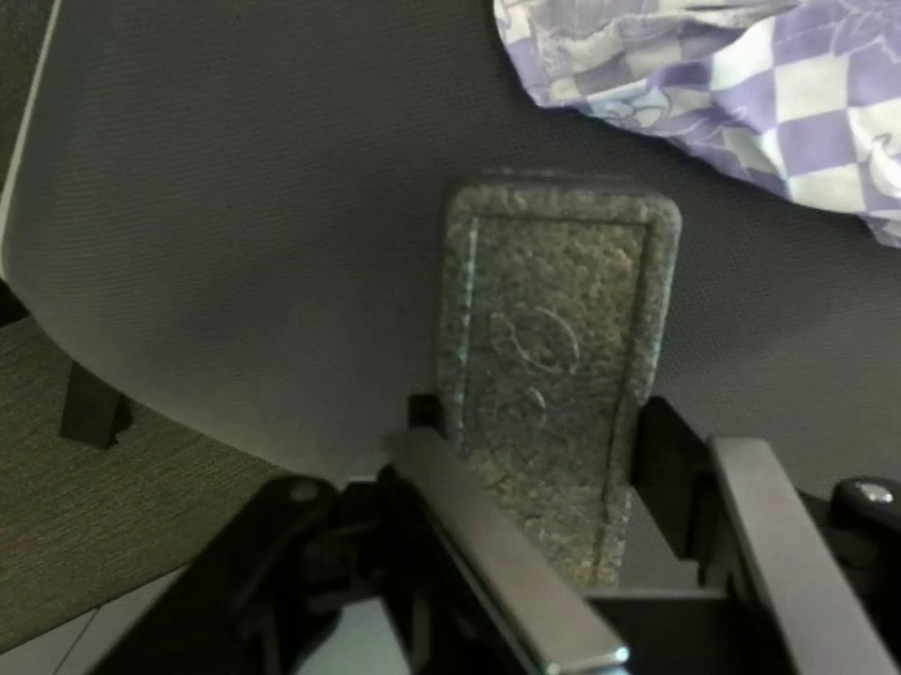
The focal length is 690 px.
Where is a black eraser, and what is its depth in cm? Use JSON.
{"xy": [559, 320], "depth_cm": 15.9}
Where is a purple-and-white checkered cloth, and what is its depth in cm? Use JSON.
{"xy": [804, 112], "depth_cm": 16.6}
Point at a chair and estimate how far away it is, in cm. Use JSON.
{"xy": [203, 235], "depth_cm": 20.8}
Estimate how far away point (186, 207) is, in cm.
20.4
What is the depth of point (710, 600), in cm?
9.4
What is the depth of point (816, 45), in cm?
15.6
